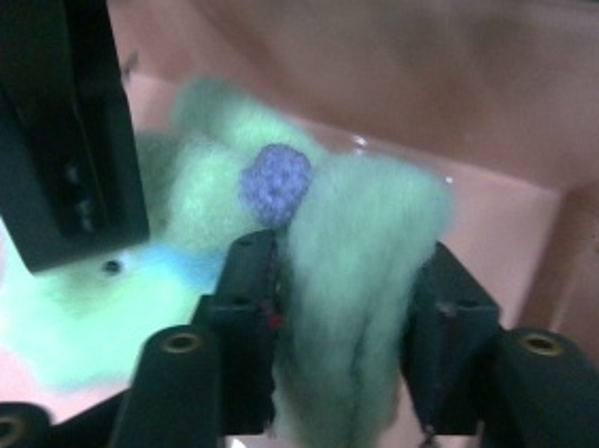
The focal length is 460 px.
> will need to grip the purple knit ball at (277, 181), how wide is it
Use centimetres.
About 1.2 cm, judging by the image.
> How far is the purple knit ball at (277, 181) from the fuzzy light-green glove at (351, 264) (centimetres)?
It comes to 2.1 cm.
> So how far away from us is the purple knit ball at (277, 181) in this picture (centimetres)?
Close to 8.7 cm.
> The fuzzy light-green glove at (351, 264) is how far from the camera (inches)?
The depth is 3.3 in.
